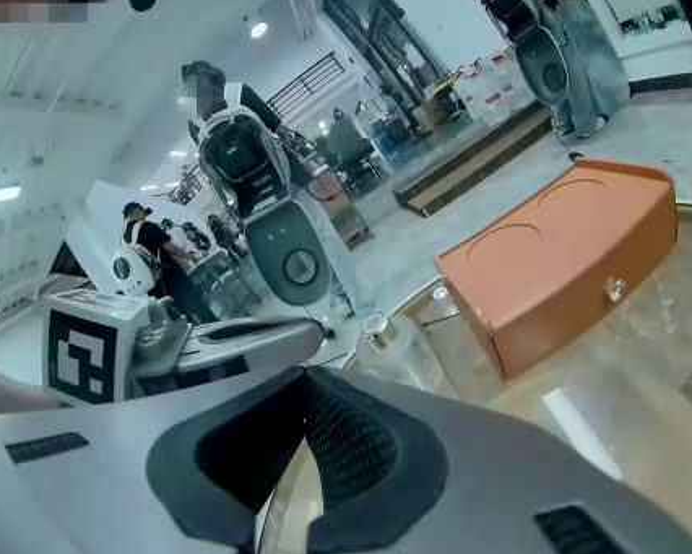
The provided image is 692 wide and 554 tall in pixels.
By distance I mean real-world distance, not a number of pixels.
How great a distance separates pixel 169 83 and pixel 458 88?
3.22 metres

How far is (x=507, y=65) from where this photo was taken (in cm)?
168.5

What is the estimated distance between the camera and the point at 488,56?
177.6 centimetres

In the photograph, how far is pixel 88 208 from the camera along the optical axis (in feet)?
7.38

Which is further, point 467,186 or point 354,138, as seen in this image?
point 354,138

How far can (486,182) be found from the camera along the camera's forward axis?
163.3cm

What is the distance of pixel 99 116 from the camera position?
1439 mm

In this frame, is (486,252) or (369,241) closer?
(486,252)

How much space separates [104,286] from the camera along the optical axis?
9.080ft

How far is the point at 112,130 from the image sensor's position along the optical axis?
1747 mm

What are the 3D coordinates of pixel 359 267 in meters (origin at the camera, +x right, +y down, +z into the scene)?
(0.105, -0.072, 1.850)

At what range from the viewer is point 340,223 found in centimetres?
226.3

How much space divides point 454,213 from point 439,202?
0.23 meters

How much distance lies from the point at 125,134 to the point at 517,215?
369.3 cm

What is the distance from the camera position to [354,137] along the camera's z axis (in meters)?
2.54

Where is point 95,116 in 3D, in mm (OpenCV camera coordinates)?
(-2511, -1594, 1376)

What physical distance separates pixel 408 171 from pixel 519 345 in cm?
242.7

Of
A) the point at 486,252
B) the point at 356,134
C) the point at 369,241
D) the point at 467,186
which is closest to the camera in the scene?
the point at 486,252

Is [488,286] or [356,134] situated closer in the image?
[488,286]

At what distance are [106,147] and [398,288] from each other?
3.57 metres

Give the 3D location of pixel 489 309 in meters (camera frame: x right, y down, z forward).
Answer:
(0.123, 0.029, 0.201)

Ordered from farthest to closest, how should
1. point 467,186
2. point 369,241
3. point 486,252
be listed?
point 369,241 > point 467,186 > point 486,252

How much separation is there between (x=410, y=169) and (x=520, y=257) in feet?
7.78
